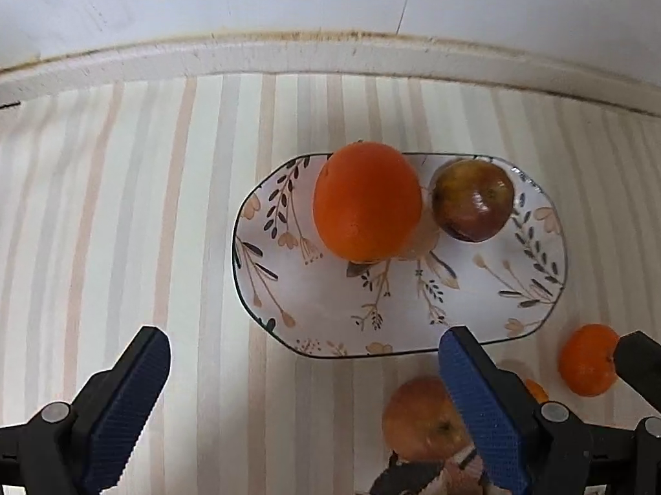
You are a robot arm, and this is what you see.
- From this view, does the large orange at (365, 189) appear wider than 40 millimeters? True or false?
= true
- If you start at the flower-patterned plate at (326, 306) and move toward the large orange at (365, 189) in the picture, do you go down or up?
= up
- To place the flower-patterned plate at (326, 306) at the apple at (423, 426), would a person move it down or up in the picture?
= down
